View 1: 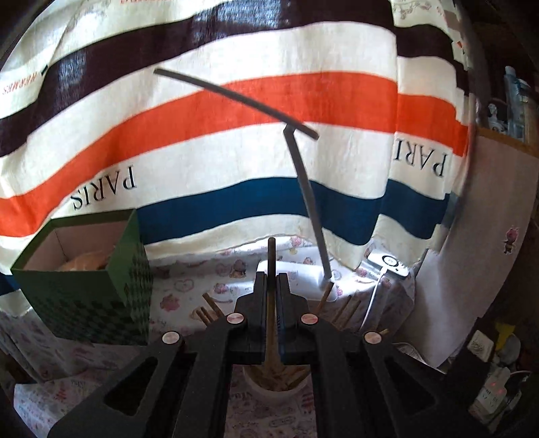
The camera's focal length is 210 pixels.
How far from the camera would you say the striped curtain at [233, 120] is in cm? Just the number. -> 23.5
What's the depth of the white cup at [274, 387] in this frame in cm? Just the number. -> 21.5
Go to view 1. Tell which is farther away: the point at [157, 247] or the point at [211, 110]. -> point at [157, 247]
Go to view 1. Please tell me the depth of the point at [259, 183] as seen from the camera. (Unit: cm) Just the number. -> 29.0
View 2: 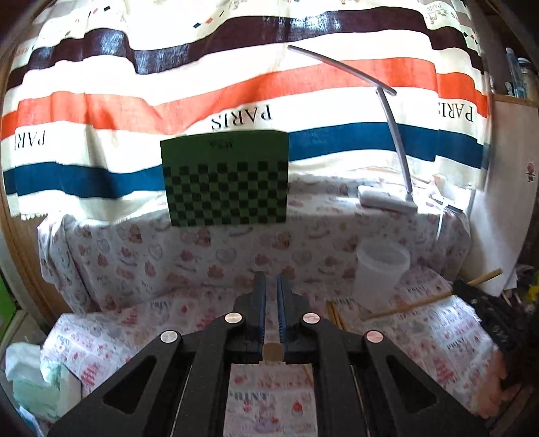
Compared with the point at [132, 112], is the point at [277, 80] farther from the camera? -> yes
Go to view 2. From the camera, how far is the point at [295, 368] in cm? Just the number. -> 22.3
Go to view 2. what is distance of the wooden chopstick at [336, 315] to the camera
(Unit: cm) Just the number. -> 30.5
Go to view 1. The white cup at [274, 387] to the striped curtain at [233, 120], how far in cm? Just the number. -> 35.3
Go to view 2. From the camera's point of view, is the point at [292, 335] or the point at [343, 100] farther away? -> point at [343, 100]
